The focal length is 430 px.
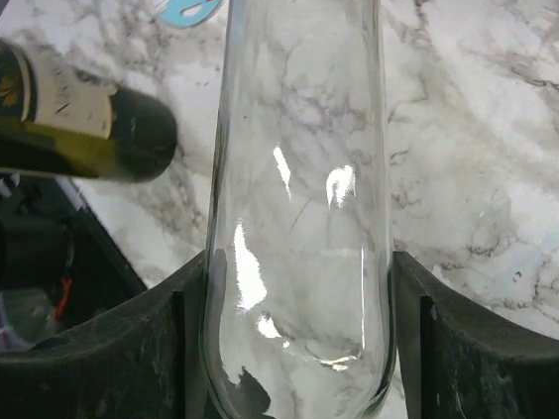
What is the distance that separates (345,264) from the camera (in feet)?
0.40

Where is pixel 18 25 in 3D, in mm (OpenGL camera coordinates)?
(-261, 186, -456)

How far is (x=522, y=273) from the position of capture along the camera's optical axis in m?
0.23

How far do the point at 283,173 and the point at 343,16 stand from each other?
61mm

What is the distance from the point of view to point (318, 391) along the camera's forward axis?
0.11 metres

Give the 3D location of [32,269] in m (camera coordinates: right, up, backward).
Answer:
(-0.195, -0.048, -0.362)

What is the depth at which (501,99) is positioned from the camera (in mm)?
240

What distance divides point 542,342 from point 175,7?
0.37 m

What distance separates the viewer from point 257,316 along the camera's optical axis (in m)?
0.12

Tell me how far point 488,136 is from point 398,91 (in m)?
0.06

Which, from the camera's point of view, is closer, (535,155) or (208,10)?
(535,155)

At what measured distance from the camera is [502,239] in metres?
0.24

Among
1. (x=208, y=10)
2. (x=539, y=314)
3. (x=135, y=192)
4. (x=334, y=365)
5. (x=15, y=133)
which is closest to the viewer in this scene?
(x=334, y=365)

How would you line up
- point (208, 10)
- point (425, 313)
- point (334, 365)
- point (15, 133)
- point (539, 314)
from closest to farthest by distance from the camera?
1. point (425, 313)
2. point (334, 365)
3. point (539, 314)
4. point (15, 133)
5. point (208, 10)

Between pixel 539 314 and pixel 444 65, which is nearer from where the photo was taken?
pixel 539 314

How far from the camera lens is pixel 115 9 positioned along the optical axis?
0.39 meters

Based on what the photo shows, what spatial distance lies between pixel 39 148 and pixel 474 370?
0.27 m

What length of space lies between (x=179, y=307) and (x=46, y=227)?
321mm

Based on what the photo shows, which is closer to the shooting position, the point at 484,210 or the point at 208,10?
the point at 484,210

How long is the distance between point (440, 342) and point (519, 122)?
206 millimetres

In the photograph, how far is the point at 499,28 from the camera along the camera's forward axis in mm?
242

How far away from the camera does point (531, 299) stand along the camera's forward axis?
0.23 m

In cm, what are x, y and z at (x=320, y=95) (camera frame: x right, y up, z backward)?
(1.3, 3.6, -13.5)
